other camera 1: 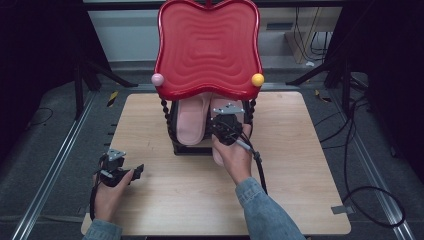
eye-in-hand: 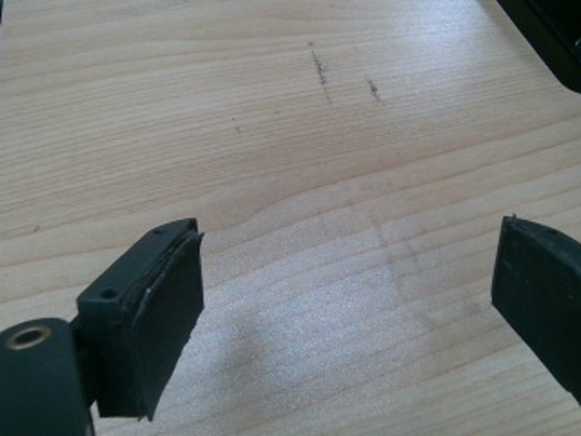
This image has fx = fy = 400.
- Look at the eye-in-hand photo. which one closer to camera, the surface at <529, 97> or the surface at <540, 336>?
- The surface at <540, 336>.
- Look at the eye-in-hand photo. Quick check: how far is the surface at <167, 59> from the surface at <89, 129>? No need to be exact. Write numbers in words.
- Two inches.
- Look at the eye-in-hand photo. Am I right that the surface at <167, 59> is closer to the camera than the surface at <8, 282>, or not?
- No.
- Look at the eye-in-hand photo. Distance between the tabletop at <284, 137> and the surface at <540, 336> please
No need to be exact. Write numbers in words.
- Five inches.
